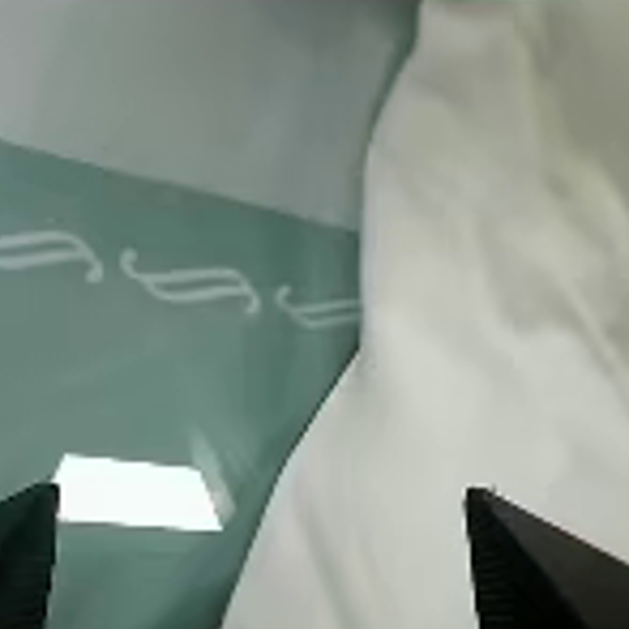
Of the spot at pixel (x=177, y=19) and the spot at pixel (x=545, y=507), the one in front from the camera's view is the spot at pixel (x=177, y=19).
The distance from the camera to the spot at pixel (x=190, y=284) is 20.9 cm.
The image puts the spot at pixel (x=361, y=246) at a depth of 22.7 cm.
